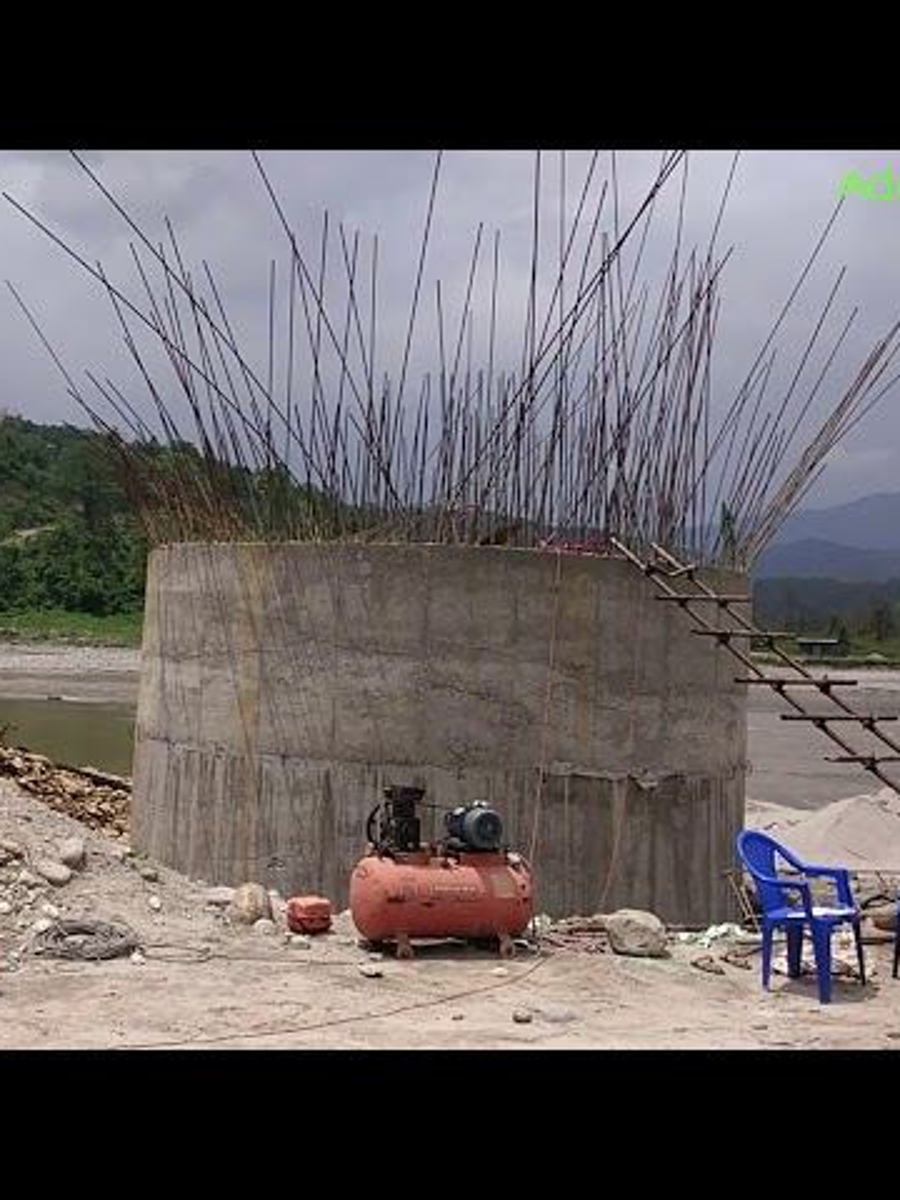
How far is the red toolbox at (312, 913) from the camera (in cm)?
752.7
